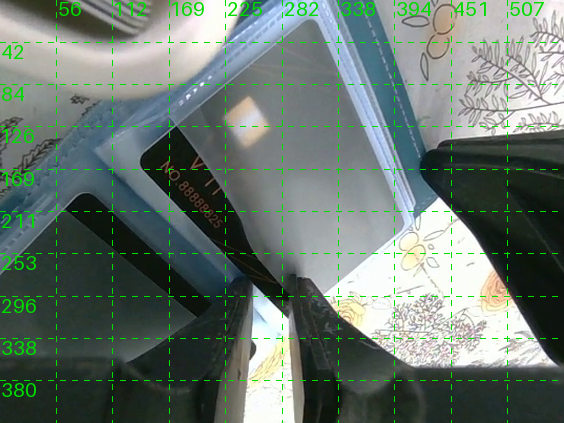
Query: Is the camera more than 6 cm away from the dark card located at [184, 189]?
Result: Yes.
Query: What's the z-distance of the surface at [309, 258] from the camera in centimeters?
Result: 14.7 cm.
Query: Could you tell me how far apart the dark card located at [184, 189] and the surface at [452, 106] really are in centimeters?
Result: 10.3 cm.
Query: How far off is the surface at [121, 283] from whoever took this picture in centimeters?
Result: 11.8 cm.
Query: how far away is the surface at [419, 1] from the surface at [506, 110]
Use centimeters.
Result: 6.3 cm.
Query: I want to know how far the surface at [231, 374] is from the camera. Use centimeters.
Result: 9.2 cm.
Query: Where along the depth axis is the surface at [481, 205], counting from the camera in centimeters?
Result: 14.4 cm.
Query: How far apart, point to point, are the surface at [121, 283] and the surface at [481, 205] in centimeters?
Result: 11.1 cm.
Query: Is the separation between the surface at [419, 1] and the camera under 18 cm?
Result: Yes.
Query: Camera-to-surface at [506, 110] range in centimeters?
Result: 17.5 cm.
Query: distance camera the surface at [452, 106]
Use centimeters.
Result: 16.2 cm.
